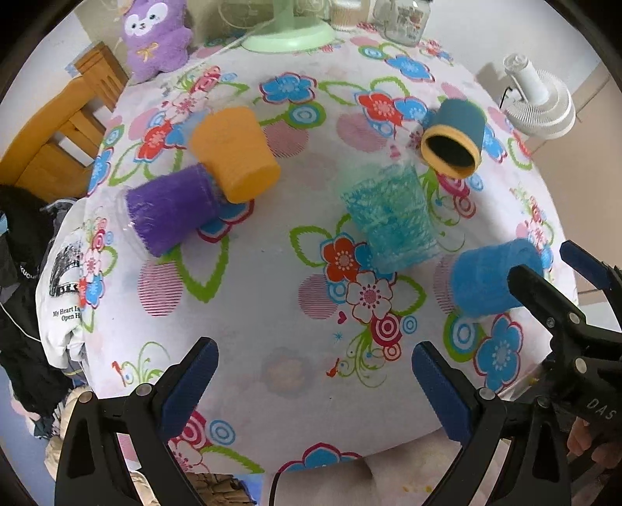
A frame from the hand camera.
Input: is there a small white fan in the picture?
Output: yes, near the right side
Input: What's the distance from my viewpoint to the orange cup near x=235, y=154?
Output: 167 mm.
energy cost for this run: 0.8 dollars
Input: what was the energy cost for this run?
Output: the energy cost was 0.8 dollars.
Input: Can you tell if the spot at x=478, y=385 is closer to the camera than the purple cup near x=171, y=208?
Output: No.
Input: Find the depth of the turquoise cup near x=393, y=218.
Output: 155 mm.
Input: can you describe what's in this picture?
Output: several colorful cups lie on their sides on a table with a floral cloth, with black gripper arms reaching in, a purple plush toy at the top left and a small white fan at the right.
